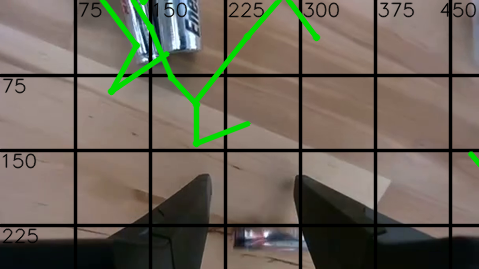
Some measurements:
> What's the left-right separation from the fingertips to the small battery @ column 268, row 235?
In the left-right direction, the small battery @ column 268, row 235 is displaced from the claw by 0.3 inches right.
